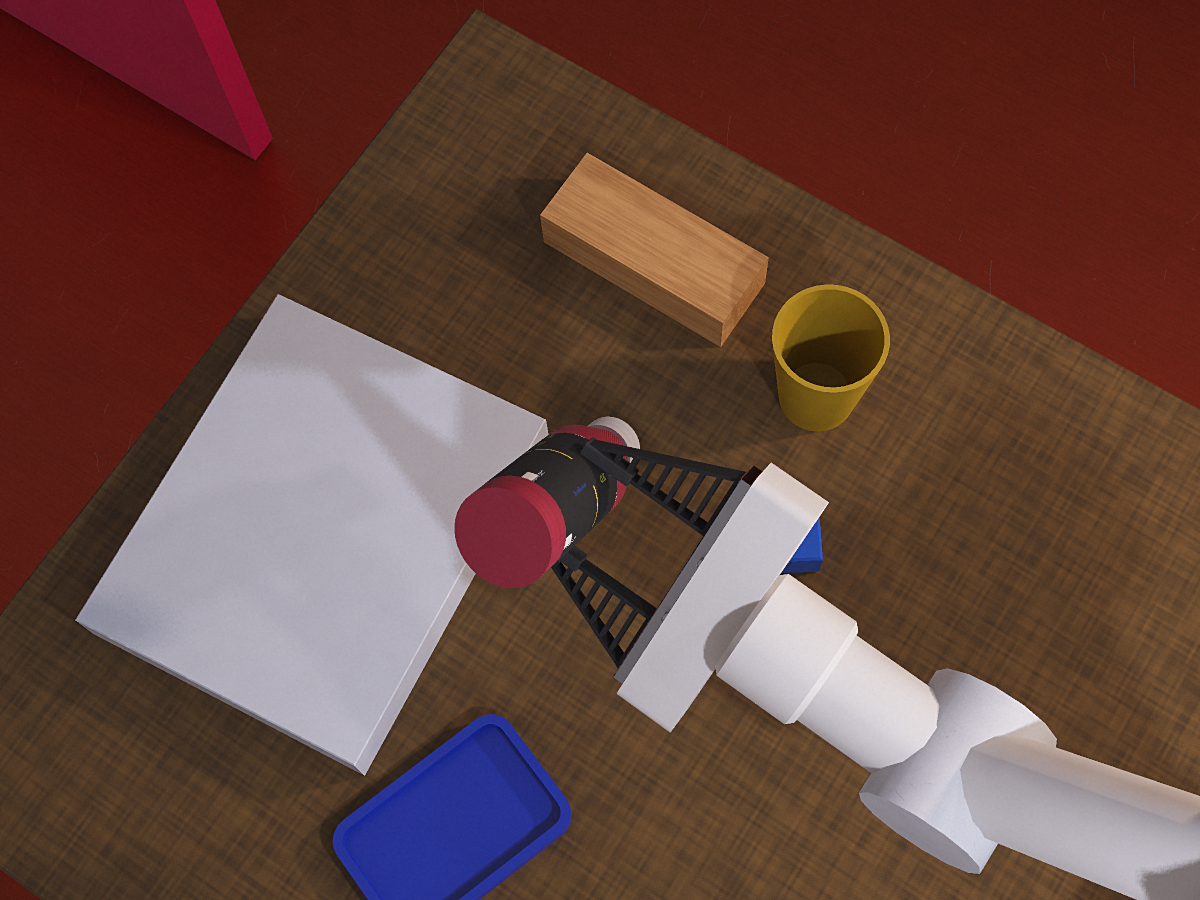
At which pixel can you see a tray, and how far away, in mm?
(455, 820), 944 mm

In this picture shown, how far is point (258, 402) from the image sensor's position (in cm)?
99.8

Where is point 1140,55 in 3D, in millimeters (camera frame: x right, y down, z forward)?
(662, -483, 2074)

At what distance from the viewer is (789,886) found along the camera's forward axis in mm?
930

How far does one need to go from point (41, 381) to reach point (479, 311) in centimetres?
108.6

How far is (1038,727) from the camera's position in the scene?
28.62 inches

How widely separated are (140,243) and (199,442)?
1.112 m

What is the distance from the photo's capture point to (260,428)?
0.992 meters

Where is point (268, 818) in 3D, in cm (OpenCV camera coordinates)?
(-18.6, 20.7, 95.1)

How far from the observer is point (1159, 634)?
3.185 ft

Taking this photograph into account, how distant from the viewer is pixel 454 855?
0.938 m

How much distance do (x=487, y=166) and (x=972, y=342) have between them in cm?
32.6

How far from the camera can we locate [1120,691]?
0.961 meters

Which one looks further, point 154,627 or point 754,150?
point 754,150

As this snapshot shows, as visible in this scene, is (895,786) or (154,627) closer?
(895,786)

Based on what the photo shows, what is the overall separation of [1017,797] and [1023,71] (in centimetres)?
154.6

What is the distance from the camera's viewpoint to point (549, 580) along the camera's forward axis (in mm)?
992

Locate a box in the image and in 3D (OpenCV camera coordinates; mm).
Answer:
(311, 532), at (-165, 47, 970)

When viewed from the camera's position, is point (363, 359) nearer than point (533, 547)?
No
